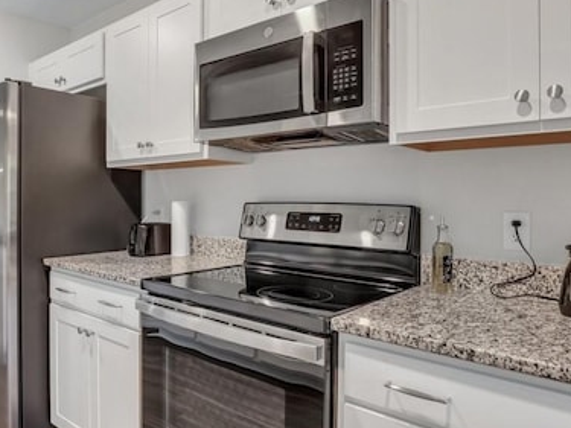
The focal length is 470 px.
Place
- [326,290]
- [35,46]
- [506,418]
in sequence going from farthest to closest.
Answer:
[35,46], [326,290], [506,418]

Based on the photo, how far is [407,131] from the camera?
151 cm

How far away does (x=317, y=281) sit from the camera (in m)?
1.89

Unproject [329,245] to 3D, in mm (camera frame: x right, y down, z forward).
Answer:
(164, 127, 1934)

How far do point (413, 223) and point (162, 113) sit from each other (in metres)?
1.20

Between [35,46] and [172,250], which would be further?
[35,46]

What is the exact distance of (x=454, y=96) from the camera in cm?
142

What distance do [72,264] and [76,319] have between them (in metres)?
0.25

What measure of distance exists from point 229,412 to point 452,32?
1.31 metres

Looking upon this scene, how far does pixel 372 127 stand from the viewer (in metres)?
1.57

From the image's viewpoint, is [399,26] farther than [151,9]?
No

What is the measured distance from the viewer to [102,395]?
1923 millimetres

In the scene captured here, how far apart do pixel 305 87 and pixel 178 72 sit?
0.76 metres

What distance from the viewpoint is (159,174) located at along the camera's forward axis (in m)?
2.70

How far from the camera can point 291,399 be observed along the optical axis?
1.34 metres

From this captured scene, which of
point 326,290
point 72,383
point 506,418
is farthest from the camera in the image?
point 72,383

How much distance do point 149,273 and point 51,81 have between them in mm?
1731

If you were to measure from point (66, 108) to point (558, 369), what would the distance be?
89.2 inches

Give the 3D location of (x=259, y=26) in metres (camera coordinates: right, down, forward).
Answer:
(-0.10, -0.69, 1.73)

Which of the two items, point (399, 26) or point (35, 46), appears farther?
point (35, 46)

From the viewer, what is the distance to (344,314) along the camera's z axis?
1292 millimetres

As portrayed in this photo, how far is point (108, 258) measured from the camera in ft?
7.41

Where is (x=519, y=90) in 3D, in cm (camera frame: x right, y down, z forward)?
(59, -32, 133)
